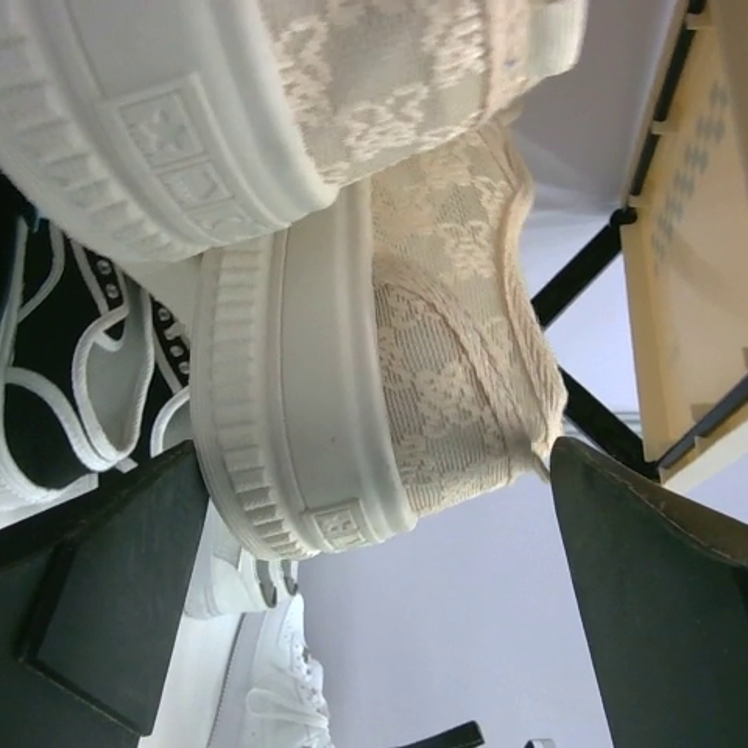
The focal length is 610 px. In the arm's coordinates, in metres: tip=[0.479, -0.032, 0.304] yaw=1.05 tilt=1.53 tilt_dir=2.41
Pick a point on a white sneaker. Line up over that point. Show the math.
White sneaker: pixel (377, 385)
Spot straight below the gripper: (378, 453)
Gap right in the picture ≈ -0.021 m
Gap up in the picture ≈ 0.008 m
Picture right, in the arm's axes = (cos(yaw), sin(yaw)) = (cos(1.05), sin(1.05)) = (0.498, 0.867)
Picture up, in the arm's axes = (-sin(yaw), cos(yaw)) = (-0.867, 0.498)
Move = gap right × picture right + gap up × picture up = -0.021 × (0.498, 0.867) + 0.008 × (-0.867, 0.498) = (-0.017, -0.014) m
Goal = tip + move = (0.479, -0.032) + (-0.017, -0.014) = (0.462, -0.046) m
Distance to move = √((-0.017)² + (-0.014)²) = 0.022 m
Lined up before the move (within 0.02 m)? 0.022 ≥ 0.02, so no
